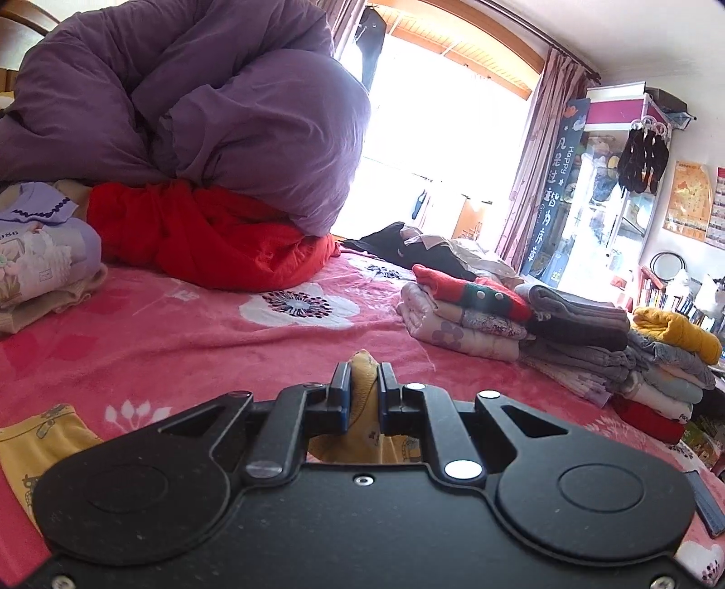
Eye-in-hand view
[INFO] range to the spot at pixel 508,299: 541 millimeters
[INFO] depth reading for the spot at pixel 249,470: 58 millimeters
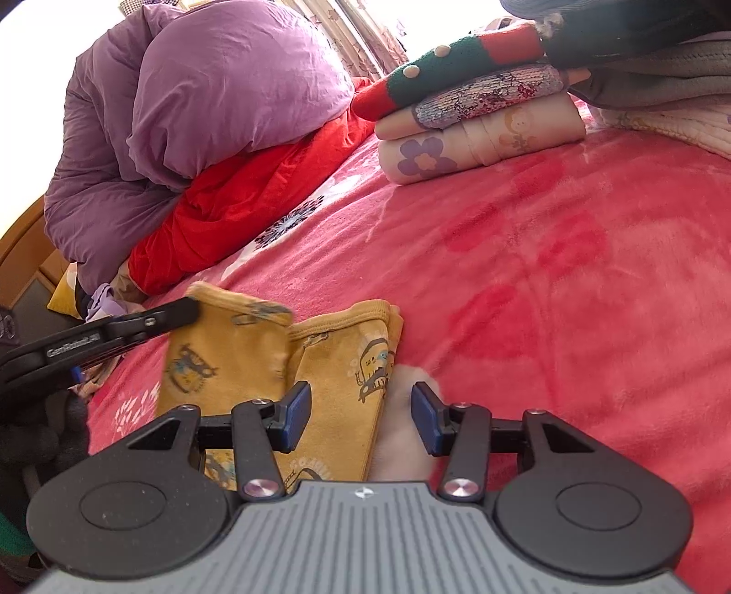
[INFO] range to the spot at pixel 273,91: 462 millimeters
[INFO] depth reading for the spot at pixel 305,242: 360 millimeters
